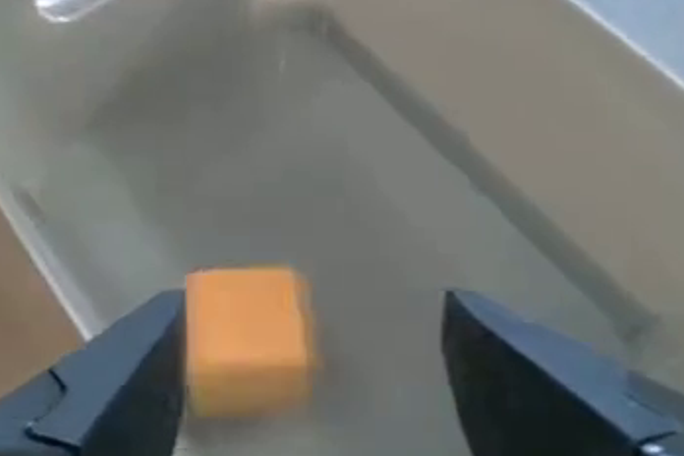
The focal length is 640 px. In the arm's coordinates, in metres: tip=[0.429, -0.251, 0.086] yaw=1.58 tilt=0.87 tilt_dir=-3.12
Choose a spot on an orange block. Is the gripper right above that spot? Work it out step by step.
Orange block: pixel (246, 303)
Spot straight below the gripper: (301, 422)
Offset right in the image ≈ -0.016 m
Offset up in the image ≈ 0.024 m
Image right, in the arm's axes = (cos(yaw), sin(yaw)) = (cos(1.58), sin(1.58)) = (-0.009, 1.000)
Image up, in the arm's axes = (-sin(yaw), cos(yaw)) = (-1.000, -0.009)
Move = offset right × image right + offset up × image up = -0.016 × (-0.009, 1.000) + 0.024 × (-1.000, -0.009) = (-0.024, -0.016) m
New position = tip + move = (0.429, -0.251) + (-0.024, -0.016) = (0.405, -0.267) m
Distance to move = √((-0.024)² + (-0.016)²) = 0.029 m
Lined up (within 0.02 m)? 0.029 ≥ 0.02, so no
